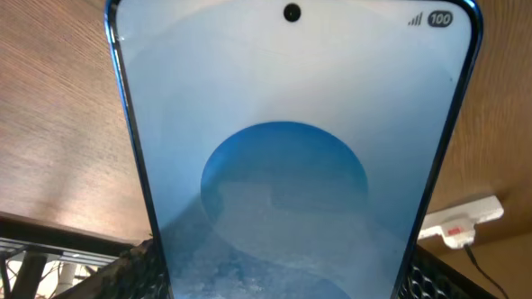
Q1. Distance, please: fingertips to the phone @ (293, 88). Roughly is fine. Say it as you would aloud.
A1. six centimetres

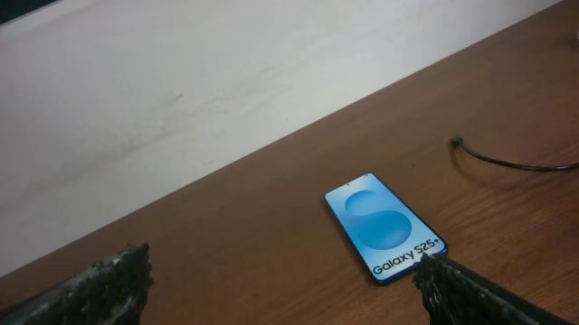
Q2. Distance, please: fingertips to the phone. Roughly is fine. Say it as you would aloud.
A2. twenty-four centimetres

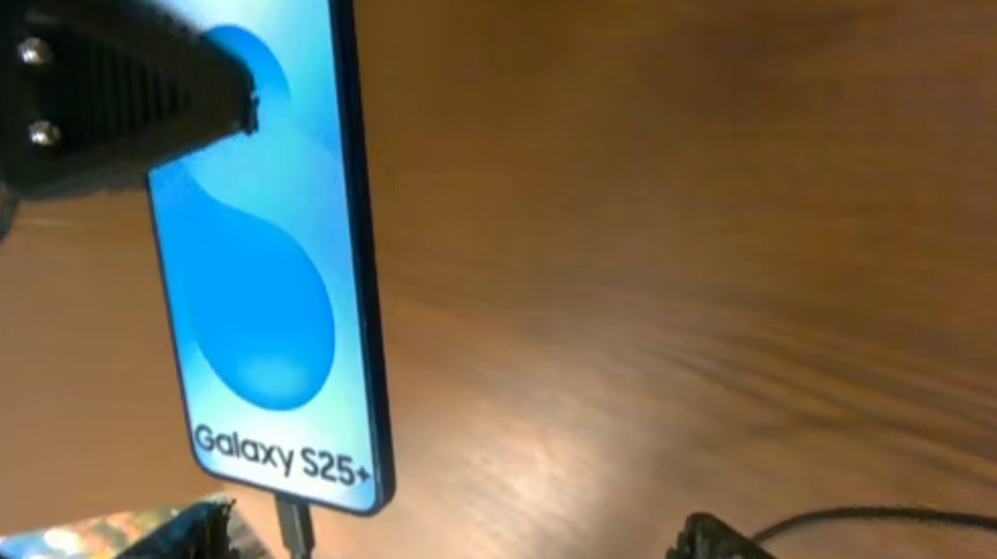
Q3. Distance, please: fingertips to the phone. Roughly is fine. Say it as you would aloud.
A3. eleven centimetres

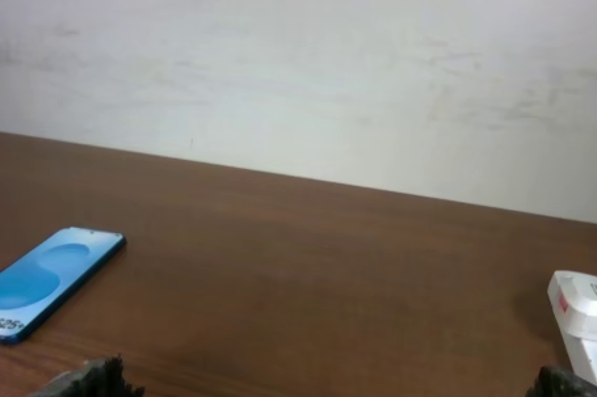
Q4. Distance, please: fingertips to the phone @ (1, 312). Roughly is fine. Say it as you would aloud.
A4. thirty-six centimetres

